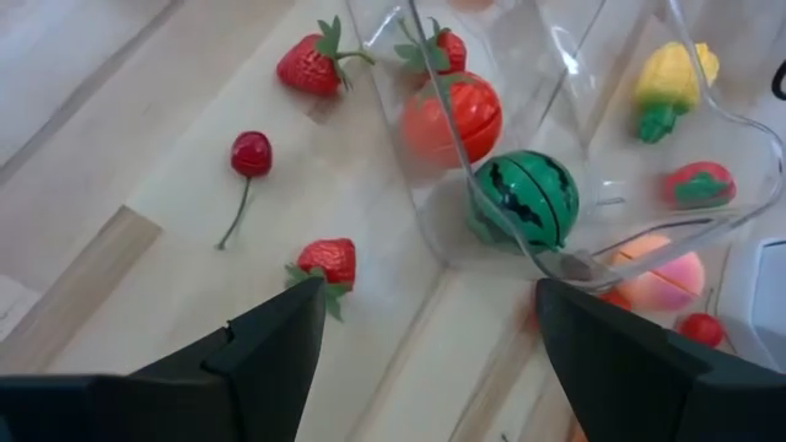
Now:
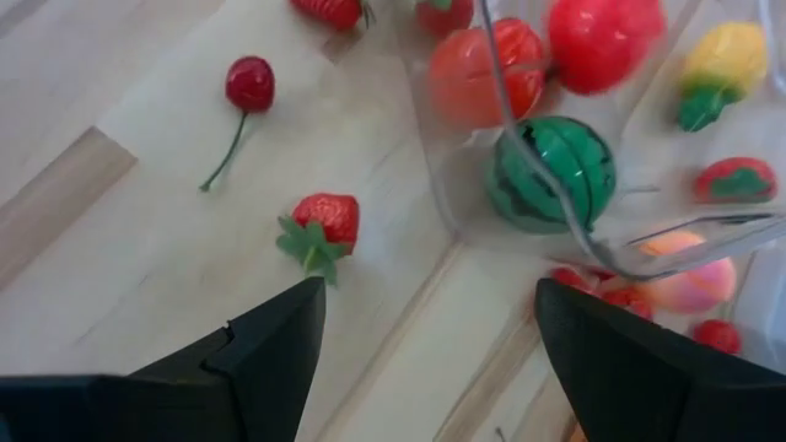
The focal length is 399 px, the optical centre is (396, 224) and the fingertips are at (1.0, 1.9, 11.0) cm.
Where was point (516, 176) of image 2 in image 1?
[487, 209]
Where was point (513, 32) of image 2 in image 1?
[468, 89]
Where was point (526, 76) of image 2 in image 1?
[484, 123]
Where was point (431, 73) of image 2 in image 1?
[405, 124]
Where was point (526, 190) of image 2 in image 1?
[499, 221]
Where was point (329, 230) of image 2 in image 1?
[330, 272]
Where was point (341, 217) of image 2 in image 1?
[339, 259]
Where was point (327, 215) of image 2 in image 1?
[327, 259]
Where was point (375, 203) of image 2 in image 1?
[368, 243]
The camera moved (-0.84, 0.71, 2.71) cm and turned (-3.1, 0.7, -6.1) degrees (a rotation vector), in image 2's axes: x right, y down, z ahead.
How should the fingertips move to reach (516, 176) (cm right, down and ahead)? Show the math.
Match in image 1: (487, 209)
Lens distortion: small
Corrected for the turn = (487, 209) rotated by (3.1, -0.7, 6.1) degrees = (484, 197)
Disparity in x = 484 - 516 = -32 px
Pixels from centre = 484 - 396 = 88 px
Depth = (focal length * move right - pixels from centre * move ahead) / disparity = (399 * (-0.84) - 88 * 2.71) / (-32) = (-335.16 - 238.48) / (-32) = -573.64 / (-32) = 17.9 cm
Right of the camera = (x - centre x) * depth / focal length = (516 - 396) * 17.9 / 399 = 5.4 cm
Down from the camera = (y - centre y) * depth / focal length = (176 - 224) * 17.9 / 399 = -2.2 cm
Offset = (right, down, depth) - fingertips = (5.4, -2.2, 17.9) - (1.0, 1.9, 11.0) = (4.4, -4.1, 6.9) cm
Would the fingertips close on that exact spot? no
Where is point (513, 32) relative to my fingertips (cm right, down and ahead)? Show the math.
Match in image 1: (468, 89)
Lens distortion: small
Corrected for the turn = (468, 89) rotated by (3.1, -0.7, 6.1) degrees = (480, 73)
Disparity in y = 73 - 32 = 41 px
Pixels from centre = 73 - 224 = -151 px
Depth = (focal length * move down - pixels from centre * move ahead) / disparity = (399 * 0.71 - (-151) * 2.71) / 41 = (283.29 - (-409.21)) / 41 = 692.5 / 41 = 16.9 cm
Right of the camera = (x - centre x) * depth / focal length = (513 - 396) * 16.9 / 399 = 5.0 cm
Down from the camera = (y - centre y) * depth / focal length = (32 - 224) * 16.9 / 399 = -8.1 cm
Offset = (right, down, depth) - fingertips = (5.0, -8.1, 16.9) - (1.0, 1.9, 11.0) = (4.0, -10.0, 5.9) cm
Would the fingertips close on that exact spot? no
